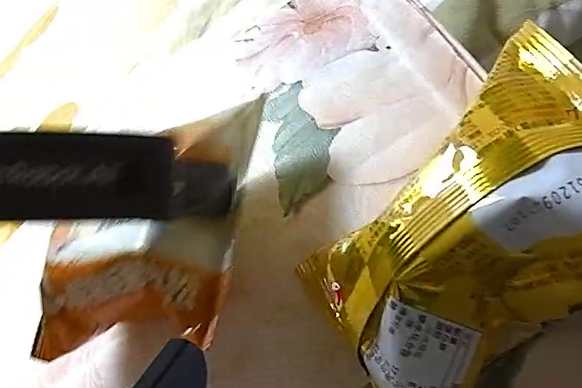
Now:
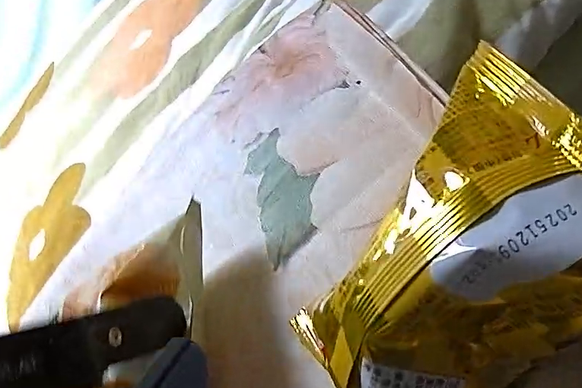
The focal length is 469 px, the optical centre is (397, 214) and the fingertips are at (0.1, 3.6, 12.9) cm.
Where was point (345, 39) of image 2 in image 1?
[380, 5]
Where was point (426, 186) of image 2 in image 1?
[472, 137]
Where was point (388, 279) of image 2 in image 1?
[427, 220]
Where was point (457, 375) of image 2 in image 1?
[474, 327]
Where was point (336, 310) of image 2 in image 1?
[363, 249]
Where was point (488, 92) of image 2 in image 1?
[531, 66]
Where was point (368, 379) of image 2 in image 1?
[391, 318]
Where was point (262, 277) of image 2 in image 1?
[272, 222]
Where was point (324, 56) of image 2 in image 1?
[355, 19]
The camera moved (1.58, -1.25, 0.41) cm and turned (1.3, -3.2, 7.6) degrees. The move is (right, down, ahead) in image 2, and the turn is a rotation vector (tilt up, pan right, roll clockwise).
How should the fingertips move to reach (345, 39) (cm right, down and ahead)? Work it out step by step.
Same point in image 1: (380, 5)
Lens distortion: large, but it mostly cancels out here
With the camera's turn undone = (380, 5) rotated by (-1.3, 3.2, -7.6) degrees = (380, 20)
Parallax in x = 380 - 345 = 35 px
Pixels from centre = 380 - 397 = -17 px
Depth = (focal length * move right - pixels from centre * move ahead) / parallax = (469 * 1.58 - (-17) * 0.41) / 35 = (741.02 - (-6.97)) / 35 = 747.99 / 35 = 21.4 cm
Right of the camera: about -2.5 cm
Down from the camera: about -8.5 cm
From the fingertips = (right, down, depth) - fingertips = (-2.5, -8.5, 21.4) - (0.1, 3.6, 12.9) = (-2.6, -12.1, 8.5) cm
Is that point where the fingertips would close? no
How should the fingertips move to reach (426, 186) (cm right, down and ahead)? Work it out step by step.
Same point in image 1: (472, 137)
Lens distortion: small
With the camera's turn undone = (472, 137) rotated by (-1.3, 3.2, -7.6) degrees = (488, 136)
Parallax in x = 488 - 426 = 62 px
Pixels from centre = 488 - 397 = 91 px
Depth = (focal length * move right - pixels from centre * move ahead) / parallax = (469 * 1.58 - 91 * 0.41) / 62 = (741.02 - 37.31) / 62 = 703.71 / 62 = 11.4 cm
Right of the camera = (x - centre x) * depth / focal length = (426 - 397) * 11.4 / 469 = 0.7 cm
Down from the camera = (y - centre y) * depth / focal length = (186 - 214) * 11.4 / 469 = -0.7 cm
From the fingertips = (right, down, depth) - fingertips = (0.7, -0.7, 11.4) - (0.1, 3.6, 12.9) = (0.6, -4.3, -1.5) cm
Is that point where the fingertips would close? no
